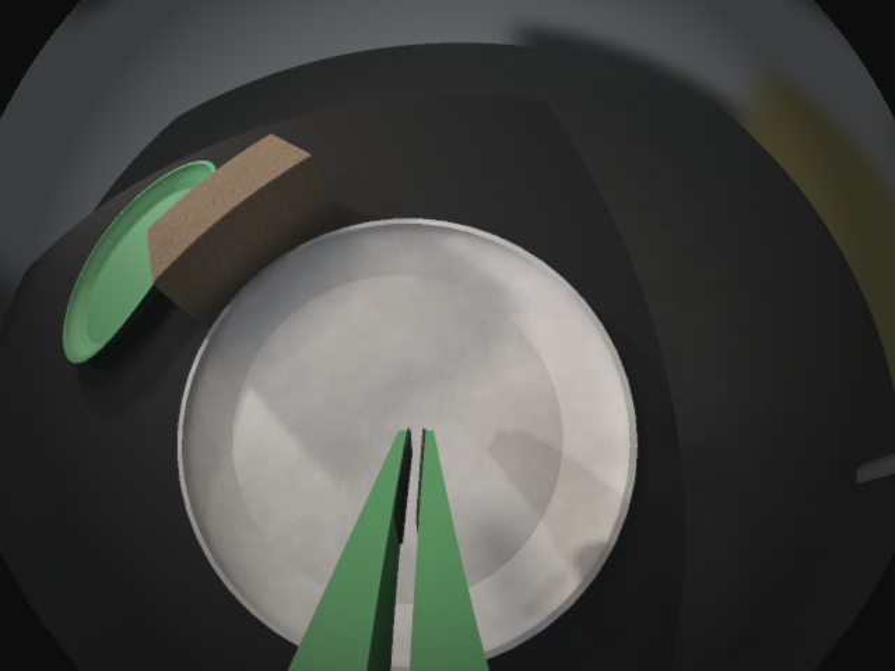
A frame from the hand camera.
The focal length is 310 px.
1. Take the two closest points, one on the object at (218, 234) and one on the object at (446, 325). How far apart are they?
10 mm.
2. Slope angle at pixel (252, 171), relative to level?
0 deg.
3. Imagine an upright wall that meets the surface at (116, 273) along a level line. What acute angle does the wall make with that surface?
90 deg.
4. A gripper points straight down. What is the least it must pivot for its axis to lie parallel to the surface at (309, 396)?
90 deg.
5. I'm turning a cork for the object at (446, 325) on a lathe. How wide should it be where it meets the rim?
227 mm.
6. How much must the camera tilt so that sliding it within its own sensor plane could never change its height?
26 deg.
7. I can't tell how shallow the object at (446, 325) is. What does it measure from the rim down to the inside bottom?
15 mm.
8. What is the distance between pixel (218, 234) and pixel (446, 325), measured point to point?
139 mm.
